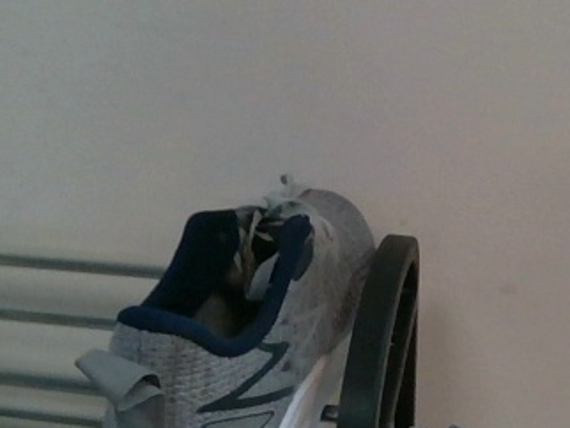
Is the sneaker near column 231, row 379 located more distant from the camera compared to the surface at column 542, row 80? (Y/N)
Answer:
N
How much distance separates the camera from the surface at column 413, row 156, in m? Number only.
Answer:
0.443
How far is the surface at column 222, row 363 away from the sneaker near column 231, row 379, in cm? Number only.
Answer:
0.9
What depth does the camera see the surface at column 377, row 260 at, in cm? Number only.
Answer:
37.0
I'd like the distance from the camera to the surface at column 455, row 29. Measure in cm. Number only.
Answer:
40.4
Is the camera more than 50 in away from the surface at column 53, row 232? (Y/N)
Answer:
N
